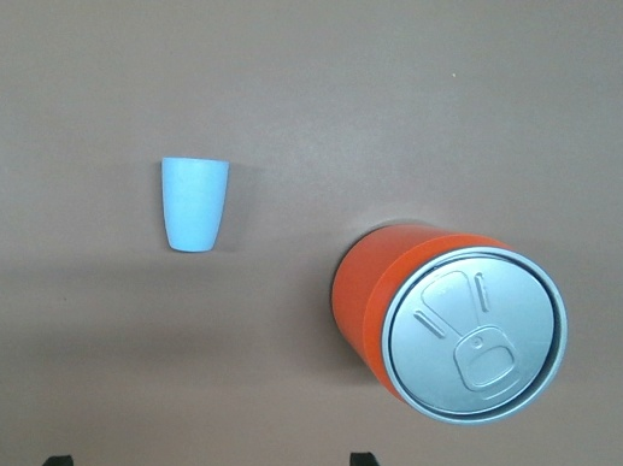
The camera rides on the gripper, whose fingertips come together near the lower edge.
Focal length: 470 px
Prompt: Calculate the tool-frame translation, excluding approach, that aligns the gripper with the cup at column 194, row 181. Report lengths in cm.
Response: 4.1 cm to the left, 13.9 cm up.

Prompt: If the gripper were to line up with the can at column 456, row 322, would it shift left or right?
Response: Right.

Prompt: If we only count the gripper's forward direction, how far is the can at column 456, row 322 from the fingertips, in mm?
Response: 244 mm.

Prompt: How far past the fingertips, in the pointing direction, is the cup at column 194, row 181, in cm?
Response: 37.3 cm.

